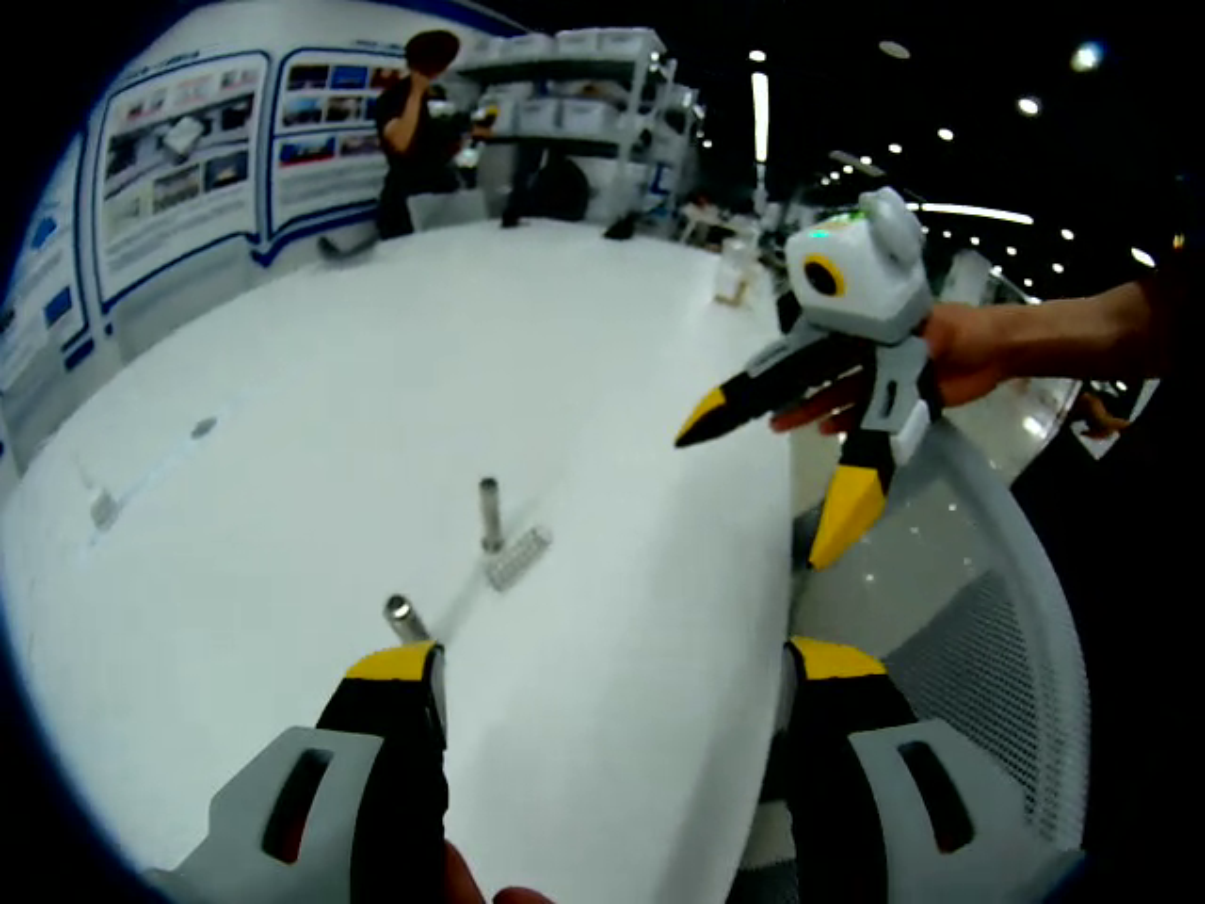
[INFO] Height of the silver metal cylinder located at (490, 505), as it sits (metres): 0.056
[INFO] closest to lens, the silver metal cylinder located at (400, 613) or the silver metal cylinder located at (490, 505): silver metal cylinder located at (400, 613)
